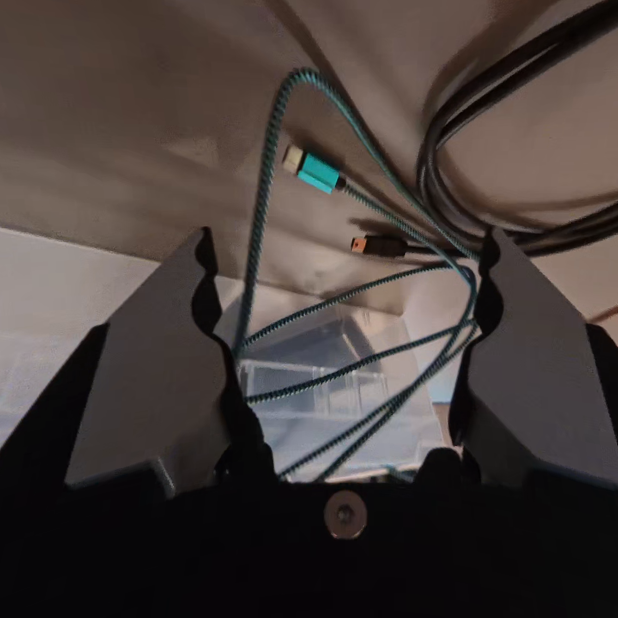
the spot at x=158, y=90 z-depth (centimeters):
11.8
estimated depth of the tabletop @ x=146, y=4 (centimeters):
9.5
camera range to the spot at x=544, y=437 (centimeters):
6.3
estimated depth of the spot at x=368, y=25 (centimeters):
9.7
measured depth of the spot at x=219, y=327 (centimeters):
21.0
